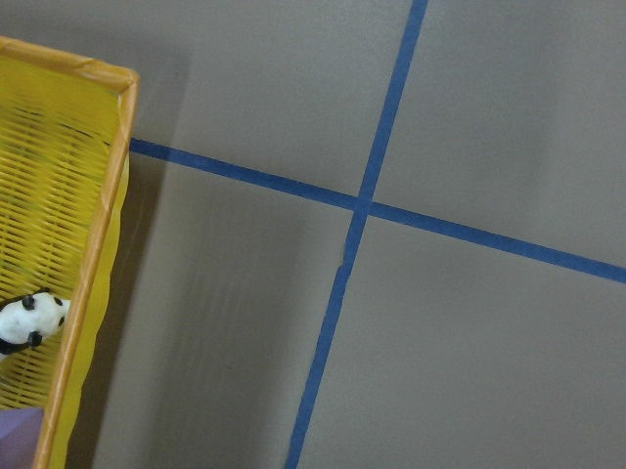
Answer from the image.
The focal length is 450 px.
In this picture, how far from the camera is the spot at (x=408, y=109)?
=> Roughly 31.6cm.
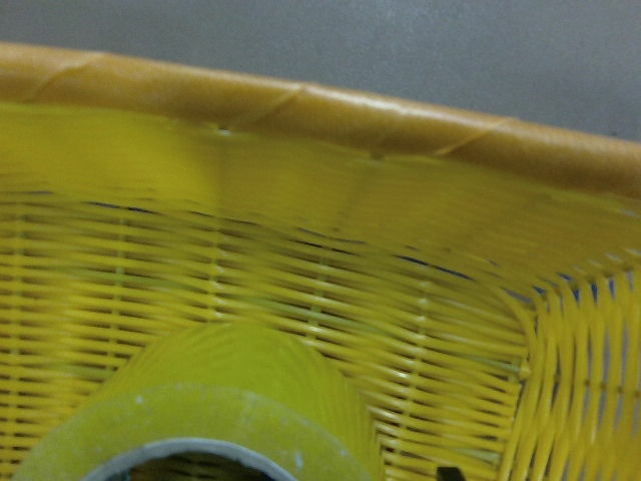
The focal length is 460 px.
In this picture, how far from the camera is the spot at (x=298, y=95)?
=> Roughly 9.6cm.
